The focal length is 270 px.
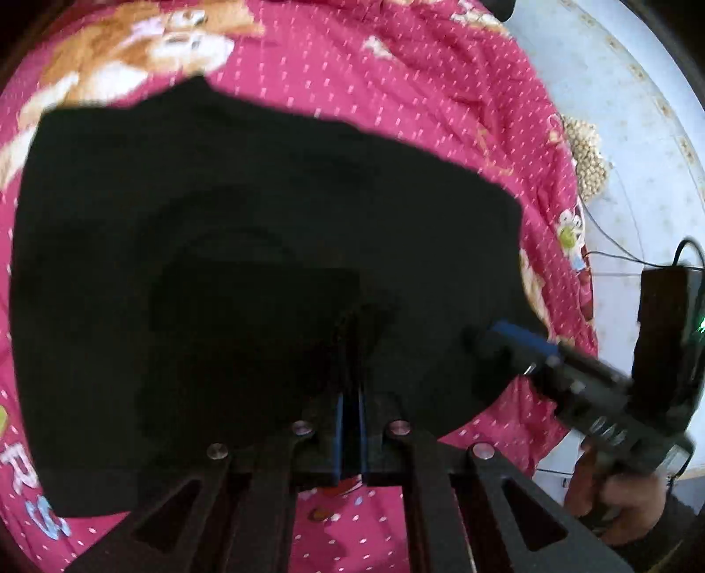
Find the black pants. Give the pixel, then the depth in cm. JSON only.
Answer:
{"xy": [264, 265], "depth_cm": 11.9}

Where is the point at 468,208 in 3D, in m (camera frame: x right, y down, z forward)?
(0.098, -0.077, 0.197)

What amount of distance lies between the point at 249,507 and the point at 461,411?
15.6 cm

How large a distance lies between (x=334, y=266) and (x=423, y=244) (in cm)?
6.8

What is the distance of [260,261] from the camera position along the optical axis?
0.389 feet

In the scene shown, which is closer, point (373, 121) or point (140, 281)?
point (140, 281)

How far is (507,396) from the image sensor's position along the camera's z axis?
0.198 metres

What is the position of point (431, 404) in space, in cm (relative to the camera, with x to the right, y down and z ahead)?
(5.1, 6.3, 15.2)

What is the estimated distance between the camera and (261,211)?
0.393 feet

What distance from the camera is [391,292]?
0.151 meters

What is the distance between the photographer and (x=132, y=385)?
0.083 metres

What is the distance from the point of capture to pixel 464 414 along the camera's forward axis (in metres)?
0.163

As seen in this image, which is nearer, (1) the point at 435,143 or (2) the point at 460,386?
(2) the point at 460,386

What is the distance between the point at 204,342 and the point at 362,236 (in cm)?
9.7

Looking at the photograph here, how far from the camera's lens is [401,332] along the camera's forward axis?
150 millimetres

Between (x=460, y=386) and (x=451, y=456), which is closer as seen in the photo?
(x=451, y=456)

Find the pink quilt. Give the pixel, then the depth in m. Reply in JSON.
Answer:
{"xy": [395, 87], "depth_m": 0.213}

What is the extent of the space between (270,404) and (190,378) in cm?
3.8

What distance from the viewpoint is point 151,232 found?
0.307ft
